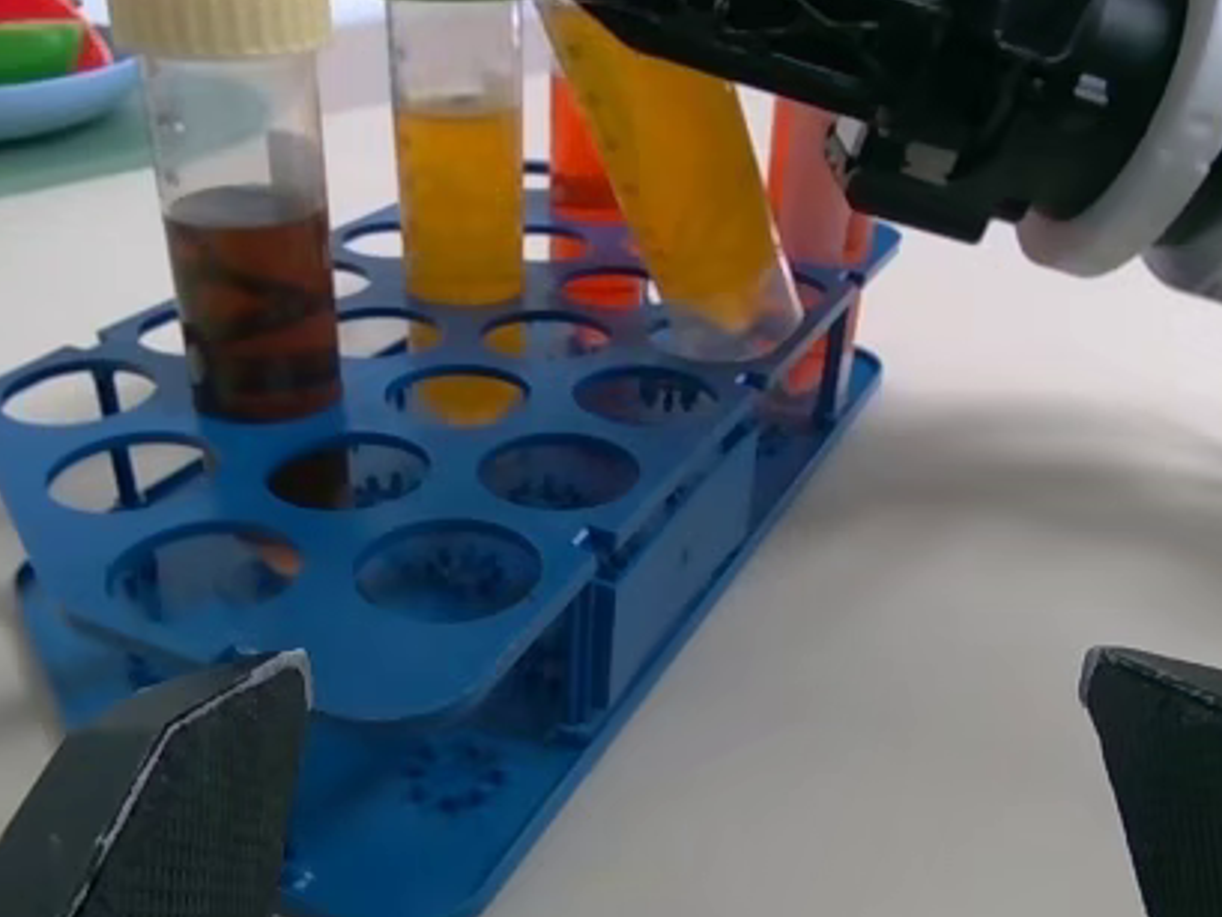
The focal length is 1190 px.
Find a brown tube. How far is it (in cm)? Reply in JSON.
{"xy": [249, 204], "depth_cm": 19.4}
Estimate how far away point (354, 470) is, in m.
0.218
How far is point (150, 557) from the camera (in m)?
0.186
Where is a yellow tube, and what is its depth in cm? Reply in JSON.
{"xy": [667, 147], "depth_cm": 21.9}
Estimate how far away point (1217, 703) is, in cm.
8.3
